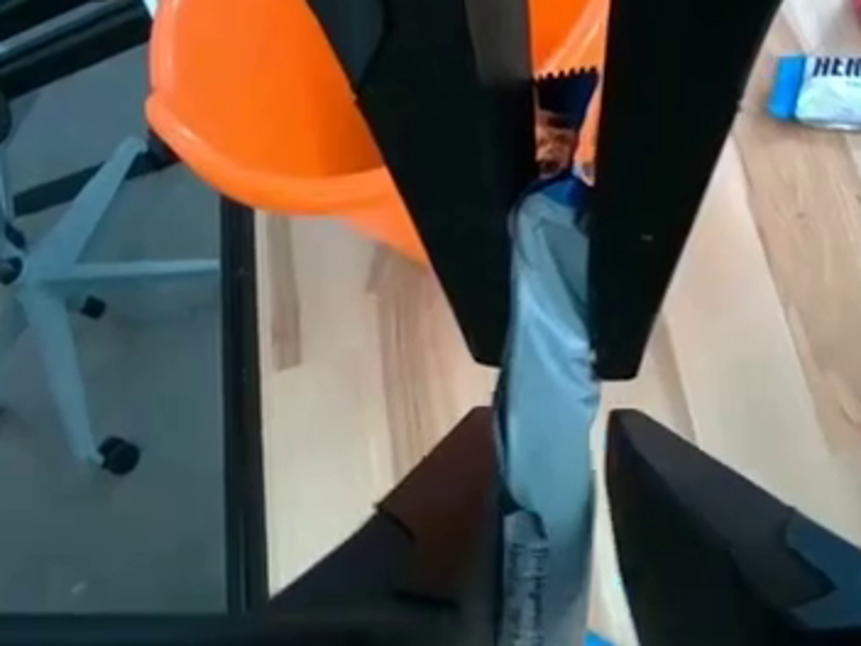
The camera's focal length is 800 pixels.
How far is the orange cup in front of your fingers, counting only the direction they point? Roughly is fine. 8 inches
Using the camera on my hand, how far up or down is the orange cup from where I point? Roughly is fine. 1 inch up
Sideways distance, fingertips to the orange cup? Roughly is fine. 4 inches left
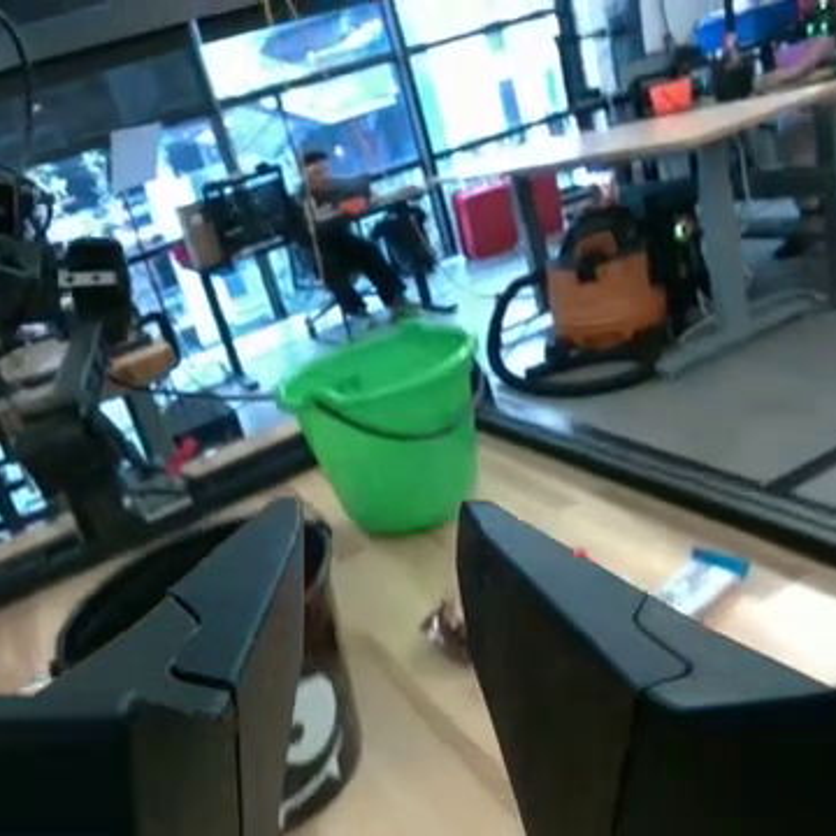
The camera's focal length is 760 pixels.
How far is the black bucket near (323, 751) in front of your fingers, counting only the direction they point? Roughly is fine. 8 inches
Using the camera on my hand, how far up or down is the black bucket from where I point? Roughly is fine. 9 inches down
